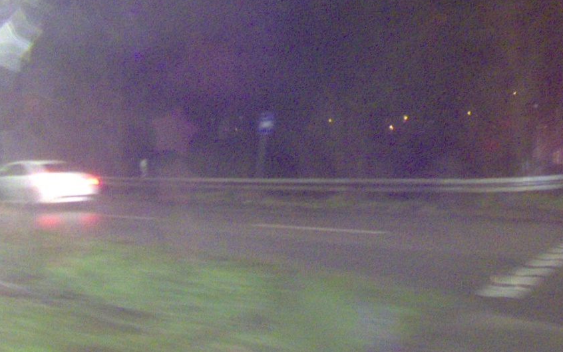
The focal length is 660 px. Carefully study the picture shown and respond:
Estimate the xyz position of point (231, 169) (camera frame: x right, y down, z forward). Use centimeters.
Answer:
(-181, -22, 2345)

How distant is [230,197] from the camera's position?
2008cm

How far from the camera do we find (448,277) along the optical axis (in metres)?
7.22

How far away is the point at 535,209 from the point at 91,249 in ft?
33.4

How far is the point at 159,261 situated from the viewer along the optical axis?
24.9 ft

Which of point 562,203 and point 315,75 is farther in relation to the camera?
point 315,75

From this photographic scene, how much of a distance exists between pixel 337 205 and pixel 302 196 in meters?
2.64

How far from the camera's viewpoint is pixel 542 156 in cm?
1806

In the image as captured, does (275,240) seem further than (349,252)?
Yes

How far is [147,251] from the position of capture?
8.71 m

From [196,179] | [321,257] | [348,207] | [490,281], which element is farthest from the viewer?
[196,179]

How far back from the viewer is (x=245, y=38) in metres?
62.9

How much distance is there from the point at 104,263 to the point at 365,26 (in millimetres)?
16959

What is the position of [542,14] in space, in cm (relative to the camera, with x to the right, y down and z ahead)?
(685, -415, 1843)

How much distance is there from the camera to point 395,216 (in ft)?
52.6

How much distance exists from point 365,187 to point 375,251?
7.77m

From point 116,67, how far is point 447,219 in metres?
19.4

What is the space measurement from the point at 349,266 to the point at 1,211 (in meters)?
14.0

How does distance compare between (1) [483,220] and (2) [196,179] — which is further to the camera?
(2) [196,179]

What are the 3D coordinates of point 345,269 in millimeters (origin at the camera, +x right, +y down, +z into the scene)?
(711, 1045, 7776)

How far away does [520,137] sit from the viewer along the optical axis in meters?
17.5

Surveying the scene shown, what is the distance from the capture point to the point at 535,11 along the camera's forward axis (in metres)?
19.8

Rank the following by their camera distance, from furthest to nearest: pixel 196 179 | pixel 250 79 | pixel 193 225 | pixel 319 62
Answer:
pixel 250 79 → pixel 319 62 → pixel 196 179 → pixel 193 225
